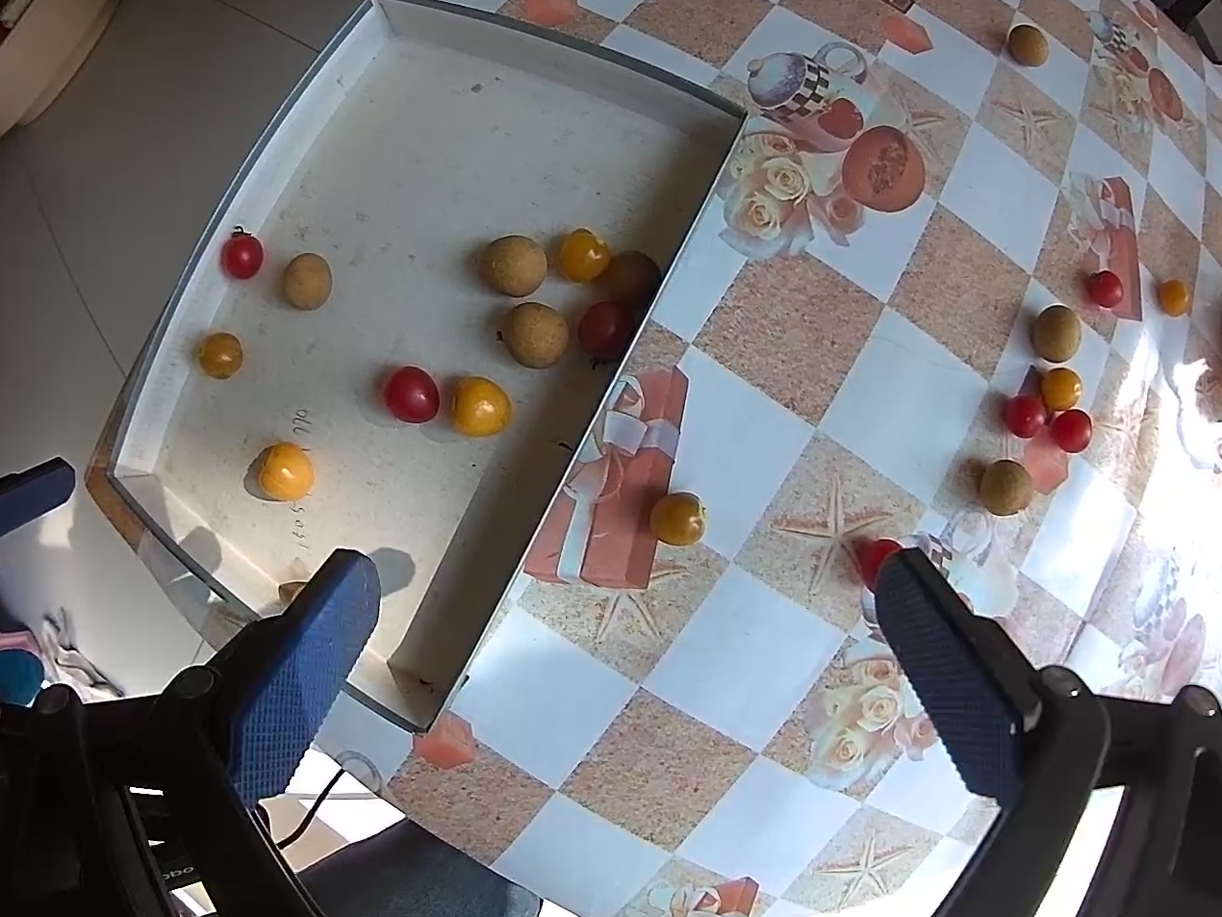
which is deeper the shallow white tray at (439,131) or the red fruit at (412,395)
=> As for the shallow white tray at (439,131) and the red fruit at (412,395), the farther away is the shallow white tray.
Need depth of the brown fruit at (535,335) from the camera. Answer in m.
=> The brown fruit at (535,335) has a depth from the camera of 0.225 metres.
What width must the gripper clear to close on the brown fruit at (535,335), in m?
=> The width of the brown fruit at (535,335) is 0.026 metres.
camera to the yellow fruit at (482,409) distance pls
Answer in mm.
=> The yellow fruit at (482,409) appears at a camera distance of 224 millimetres.
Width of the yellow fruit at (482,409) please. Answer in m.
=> The width across the yellow fruit at (482,409) works out to 0.023 metres.
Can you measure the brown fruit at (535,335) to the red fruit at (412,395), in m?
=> The straight-line distance between the brown fruit at (535,335) and the red fruit at (412,395) is 0.056 metres.
